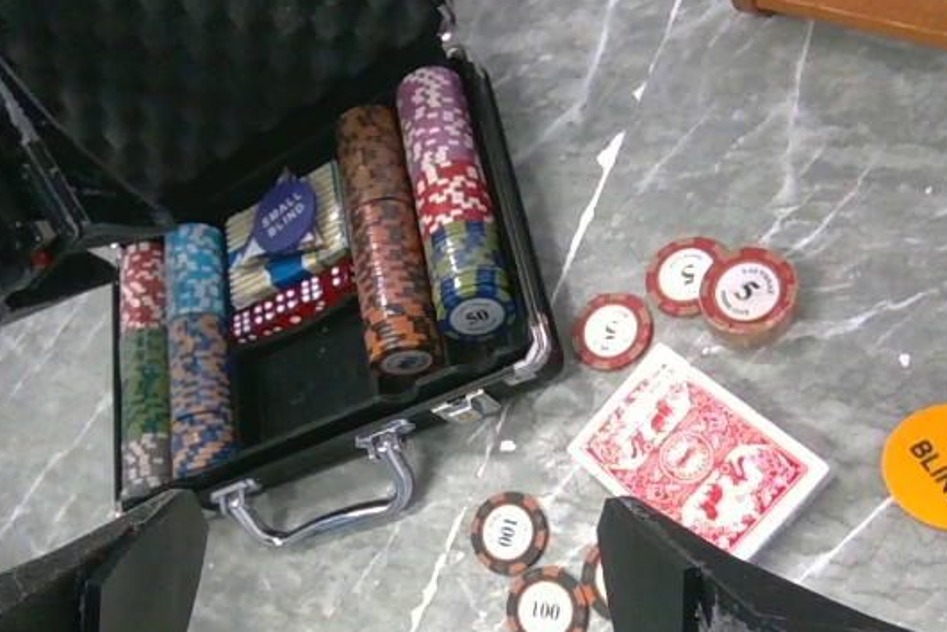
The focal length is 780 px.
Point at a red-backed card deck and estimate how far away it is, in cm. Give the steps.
Pixel: (675, 447)
Edges: (610, 399), (783, 524)
Size in the image = √((783 - 610)² + (524 - 399)²) = 213 px
Actual size ≈ 9.0 cm
Depth = focal length × actual size / size in the image = 780 × 9.0 / 213 = 33.0 cm
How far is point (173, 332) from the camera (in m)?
0.483
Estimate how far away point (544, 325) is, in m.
0.364
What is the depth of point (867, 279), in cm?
32.7
